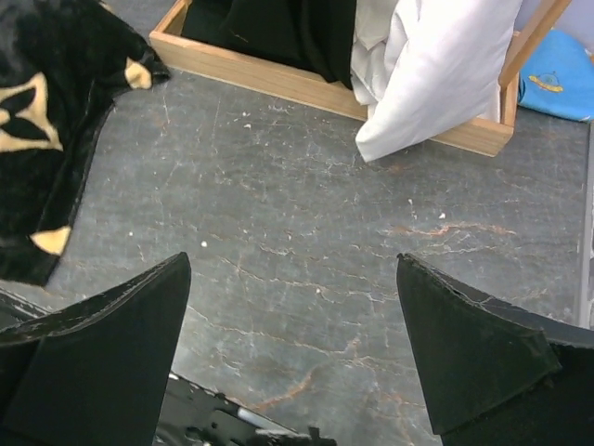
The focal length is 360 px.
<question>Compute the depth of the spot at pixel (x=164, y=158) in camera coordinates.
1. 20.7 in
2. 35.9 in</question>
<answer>1.</answer>
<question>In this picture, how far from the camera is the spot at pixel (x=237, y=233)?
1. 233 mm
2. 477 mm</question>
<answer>2.</answer>
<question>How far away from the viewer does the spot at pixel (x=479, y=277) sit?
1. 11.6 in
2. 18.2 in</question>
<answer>2.</answer>
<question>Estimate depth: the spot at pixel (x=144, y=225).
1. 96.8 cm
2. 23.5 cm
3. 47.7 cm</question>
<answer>3.</answer>
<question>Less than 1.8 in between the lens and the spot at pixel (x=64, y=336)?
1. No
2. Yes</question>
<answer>1.</answer>
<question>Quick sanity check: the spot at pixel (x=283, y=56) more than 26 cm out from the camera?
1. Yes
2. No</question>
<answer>1.</answer>
